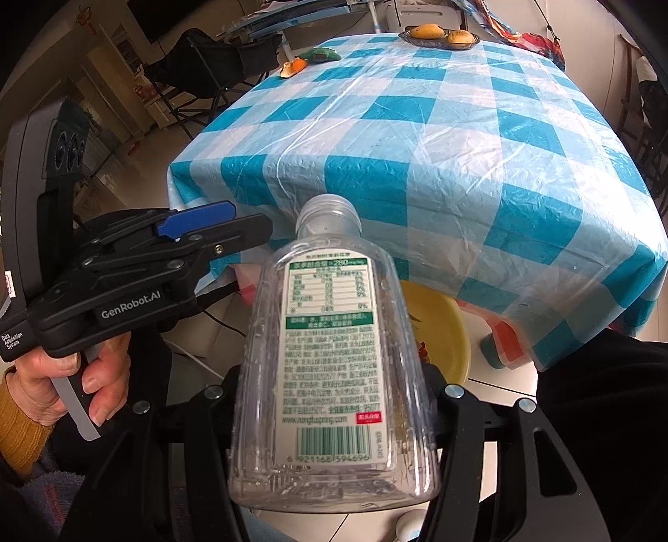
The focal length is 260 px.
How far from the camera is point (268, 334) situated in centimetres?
7.6

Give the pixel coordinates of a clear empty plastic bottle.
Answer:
[330,359]

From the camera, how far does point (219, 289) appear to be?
1.192 ft

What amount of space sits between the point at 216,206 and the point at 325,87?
19.1 centimetres

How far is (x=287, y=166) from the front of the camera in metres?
0.167

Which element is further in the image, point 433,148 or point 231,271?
point 231,271

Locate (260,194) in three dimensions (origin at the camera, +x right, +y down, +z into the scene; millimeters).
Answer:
(-61, -73, 202)

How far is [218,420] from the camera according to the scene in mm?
66

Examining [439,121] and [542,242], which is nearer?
[542,242]

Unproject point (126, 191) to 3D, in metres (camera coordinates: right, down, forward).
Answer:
(-1.766, -0.756, 1.563)

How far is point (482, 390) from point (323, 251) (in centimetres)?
49.7

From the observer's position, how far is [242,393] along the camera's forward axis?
0.067 metres

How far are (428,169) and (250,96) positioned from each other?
0.298 metres

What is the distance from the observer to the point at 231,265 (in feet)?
1.122

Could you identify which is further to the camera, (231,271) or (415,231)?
(231,271)

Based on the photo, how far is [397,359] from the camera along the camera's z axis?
70 millimetres

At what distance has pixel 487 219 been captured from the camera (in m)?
0.128

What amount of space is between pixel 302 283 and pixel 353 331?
0.024 meters
